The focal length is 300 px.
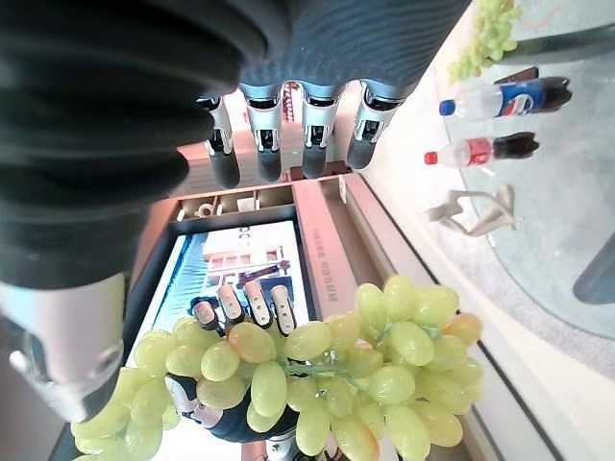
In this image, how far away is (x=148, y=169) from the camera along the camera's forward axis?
0.189 feet

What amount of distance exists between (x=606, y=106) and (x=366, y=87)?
2.067 ft

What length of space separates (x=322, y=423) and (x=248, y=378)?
49mm

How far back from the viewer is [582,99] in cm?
51.9

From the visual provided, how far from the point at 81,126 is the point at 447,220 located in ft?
2.653

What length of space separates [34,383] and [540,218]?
2.732 feet

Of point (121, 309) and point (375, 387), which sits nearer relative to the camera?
point (121, 309)

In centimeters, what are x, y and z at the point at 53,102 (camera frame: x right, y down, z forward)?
(-3.3, -2.0, 4.2)

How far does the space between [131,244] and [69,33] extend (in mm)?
39

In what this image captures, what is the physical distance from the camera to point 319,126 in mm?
151

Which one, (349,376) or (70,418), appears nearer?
(70,418)

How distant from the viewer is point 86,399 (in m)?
0.084

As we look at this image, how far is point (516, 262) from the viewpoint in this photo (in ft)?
2.459

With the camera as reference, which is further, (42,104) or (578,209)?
(578,209)

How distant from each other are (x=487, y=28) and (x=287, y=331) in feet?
2.655

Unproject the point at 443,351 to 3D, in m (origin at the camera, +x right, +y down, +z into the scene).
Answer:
(0.077, 0.054, 0.159)

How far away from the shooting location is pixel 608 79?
471mm

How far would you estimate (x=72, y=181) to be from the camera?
0.159 feet

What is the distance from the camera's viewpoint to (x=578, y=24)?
0.504m

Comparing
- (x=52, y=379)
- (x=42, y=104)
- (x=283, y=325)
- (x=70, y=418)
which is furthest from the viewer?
(x=283, y=325)

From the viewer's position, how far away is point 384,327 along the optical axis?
0.184 m

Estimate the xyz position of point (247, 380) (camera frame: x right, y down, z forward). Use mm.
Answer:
(-28, 79, 181)

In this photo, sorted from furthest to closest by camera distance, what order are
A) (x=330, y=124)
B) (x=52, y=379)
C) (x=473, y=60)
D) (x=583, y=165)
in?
(x=473, y=60)
(x=583, y=165)
(x=330, y=124)
(x=52, y=379)
